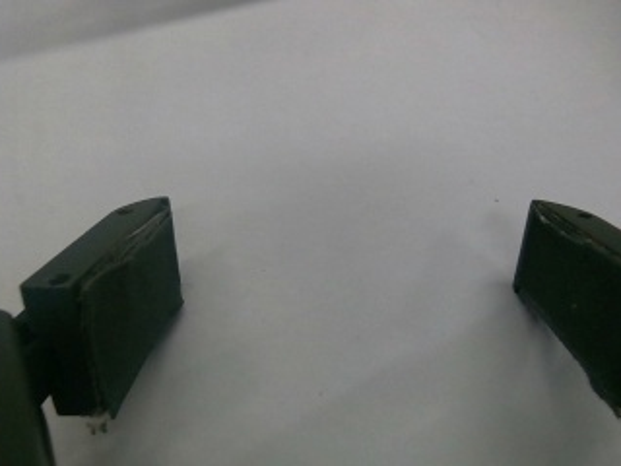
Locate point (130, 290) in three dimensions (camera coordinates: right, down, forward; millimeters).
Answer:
(-32, 10, 75)

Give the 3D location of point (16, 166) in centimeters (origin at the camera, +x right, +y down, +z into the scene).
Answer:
(-8.2, -1.9, 11.9)

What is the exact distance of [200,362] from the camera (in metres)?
0.097

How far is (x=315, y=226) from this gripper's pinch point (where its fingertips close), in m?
0.015

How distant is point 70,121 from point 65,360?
0.333 feet

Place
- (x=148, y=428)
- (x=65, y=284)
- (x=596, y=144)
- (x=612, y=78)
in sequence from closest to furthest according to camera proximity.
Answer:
(x=65, y=284), (x=148, y=428), (x=596, y=144), (x=612, y=78)

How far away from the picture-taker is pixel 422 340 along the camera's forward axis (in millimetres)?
100

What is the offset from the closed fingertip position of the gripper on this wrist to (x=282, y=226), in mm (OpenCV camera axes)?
(-20, -9, 3)

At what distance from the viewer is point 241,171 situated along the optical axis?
0.417ft

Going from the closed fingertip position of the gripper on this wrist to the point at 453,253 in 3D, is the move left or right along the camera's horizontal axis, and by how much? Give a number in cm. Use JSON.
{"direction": "right", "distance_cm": 2.6}

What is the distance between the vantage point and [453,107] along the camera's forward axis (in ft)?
0.470

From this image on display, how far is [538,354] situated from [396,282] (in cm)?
3.6

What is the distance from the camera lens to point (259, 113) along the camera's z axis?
14.1 centimetres

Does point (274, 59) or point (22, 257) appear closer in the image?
point (22, 257)

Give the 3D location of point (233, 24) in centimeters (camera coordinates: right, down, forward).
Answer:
(-3.1, -8.4, 17.0)

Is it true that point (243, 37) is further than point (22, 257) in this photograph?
Yes

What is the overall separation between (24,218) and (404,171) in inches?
4.10

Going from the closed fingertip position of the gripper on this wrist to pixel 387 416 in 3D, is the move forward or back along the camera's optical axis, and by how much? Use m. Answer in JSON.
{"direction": "back", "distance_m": 0.023}

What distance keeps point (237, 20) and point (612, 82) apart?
0.477 ft

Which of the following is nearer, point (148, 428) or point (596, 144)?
point (148, 428)

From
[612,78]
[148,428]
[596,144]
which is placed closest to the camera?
[148,428]

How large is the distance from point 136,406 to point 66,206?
54 millimetres

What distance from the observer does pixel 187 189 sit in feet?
0.377

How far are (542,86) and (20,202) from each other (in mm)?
171

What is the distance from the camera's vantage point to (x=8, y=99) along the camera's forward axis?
5.56 inches

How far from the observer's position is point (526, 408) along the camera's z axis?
0.300ft

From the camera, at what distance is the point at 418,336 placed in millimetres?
100
